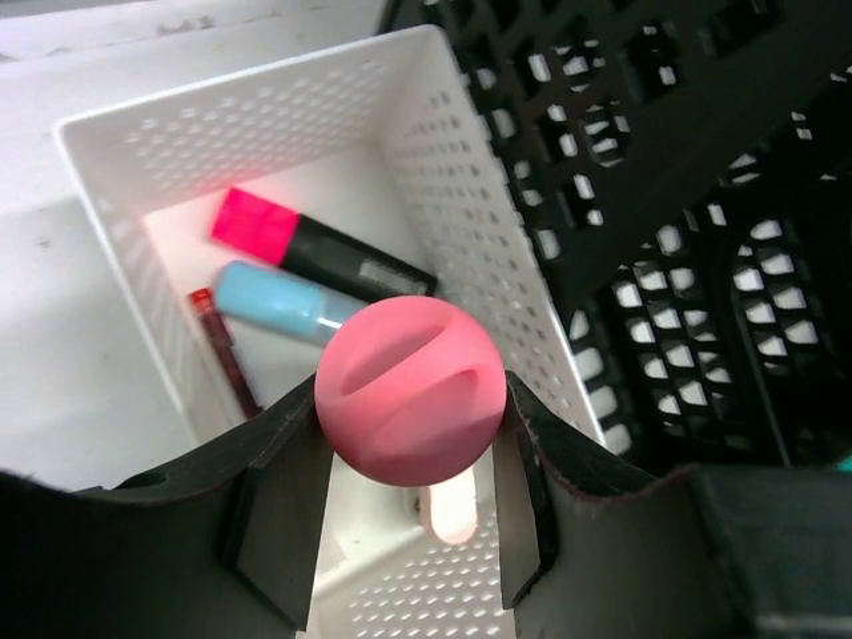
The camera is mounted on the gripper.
(1) From the camera's view, which side of the blue marker at 281,300 should you push, right or left, to slide it away from the pink ball at 410,389?
Solution: right
(2) Tracing a straight line with your finger from the blue marker at 281,300 toward the pink ball at 410,389, do you move left or right?
Solution: right
(3) If this scene were split into depth-ordered layers for compositing, would the layer for the pink ball at 410,389 sit below the layer for the blue marker at 281,300?
Solution: no
